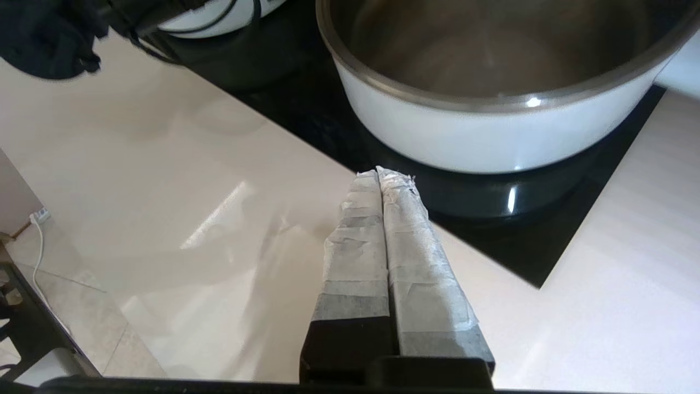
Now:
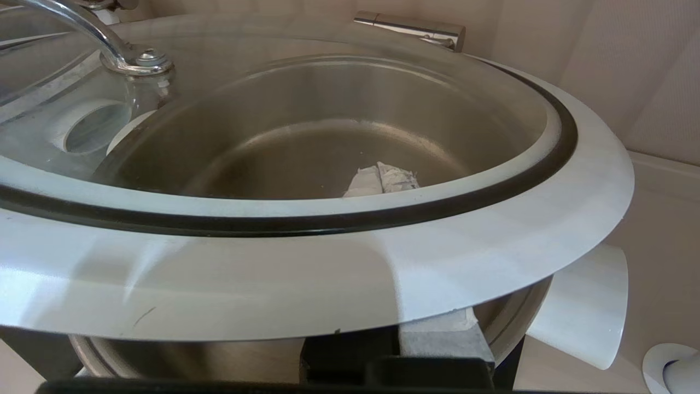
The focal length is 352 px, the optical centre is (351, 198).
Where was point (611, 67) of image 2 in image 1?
out of view
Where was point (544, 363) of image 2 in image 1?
[664, 137]
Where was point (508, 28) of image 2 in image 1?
out of view
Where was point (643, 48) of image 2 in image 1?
out of view
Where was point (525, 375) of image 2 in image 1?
[644, 143]
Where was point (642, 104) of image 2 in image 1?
out of view
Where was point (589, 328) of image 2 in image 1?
out of view
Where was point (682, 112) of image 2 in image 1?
out of view
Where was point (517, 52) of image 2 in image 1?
out of view
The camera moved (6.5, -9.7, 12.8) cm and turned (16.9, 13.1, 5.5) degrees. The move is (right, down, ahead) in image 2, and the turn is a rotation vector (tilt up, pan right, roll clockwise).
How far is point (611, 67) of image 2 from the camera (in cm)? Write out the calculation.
In image 1: out of view, so can't triangulate
Depth ≈ 30.5 cm
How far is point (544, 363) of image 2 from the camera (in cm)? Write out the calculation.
In image 1: (664, 137)
Lens distortion: small
With the camera's turn undone = (664, 137) rotated by (-16.9, -13.1, -5.5) degrees = (538, 222)
Parallax in y = 222 − 363 = -141 px
Pixels from centre = 222 − 198 = 24 px
Depth = (focal length × move down − pixels from centre × move ahead) / parallax = (352 × (-9.7) − 24 × 12.8) / (-141) = (-3414.4 − 307.2) / (-141) = -3721.6 / (-141) = 26.4 cm
